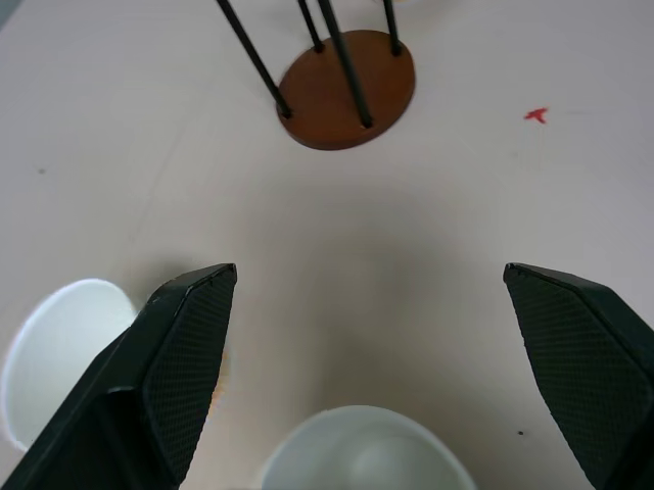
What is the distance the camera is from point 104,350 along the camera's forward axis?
0.065 metres

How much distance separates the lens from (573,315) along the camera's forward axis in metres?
0.075

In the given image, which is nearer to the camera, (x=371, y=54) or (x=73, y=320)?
(x=73, y=320)

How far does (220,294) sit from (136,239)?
0.252 m

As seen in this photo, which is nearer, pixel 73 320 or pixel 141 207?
pixel 73 320

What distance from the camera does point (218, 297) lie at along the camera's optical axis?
92 mm

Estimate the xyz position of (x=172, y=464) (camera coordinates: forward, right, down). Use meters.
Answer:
(0.066, -0.026, 0.036)

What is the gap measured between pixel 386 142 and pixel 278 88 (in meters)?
0.091

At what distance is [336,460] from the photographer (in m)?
0.195

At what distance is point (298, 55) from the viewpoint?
1.055ft

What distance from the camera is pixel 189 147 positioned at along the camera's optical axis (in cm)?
32.9

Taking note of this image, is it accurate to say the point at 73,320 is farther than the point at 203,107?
No

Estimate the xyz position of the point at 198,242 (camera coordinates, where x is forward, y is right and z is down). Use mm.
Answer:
(290, -92, -3)

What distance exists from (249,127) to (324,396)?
20.8 centimetres

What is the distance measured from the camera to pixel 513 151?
23.6 centimetres

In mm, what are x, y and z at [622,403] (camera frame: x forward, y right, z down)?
(62, 46, 25)

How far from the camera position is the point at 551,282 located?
84mm

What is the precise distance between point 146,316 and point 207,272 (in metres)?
0.024

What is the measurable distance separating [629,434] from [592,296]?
2.3 centimetres

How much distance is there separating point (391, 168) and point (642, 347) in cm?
20.7

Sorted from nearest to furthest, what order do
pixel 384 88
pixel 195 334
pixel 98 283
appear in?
1. pixel 195 334
2. pixel 98 283
3. pixel 384 88

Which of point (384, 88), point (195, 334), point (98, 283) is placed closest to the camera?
point (195, 334)

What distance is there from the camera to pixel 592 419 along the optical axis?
0.229 ft
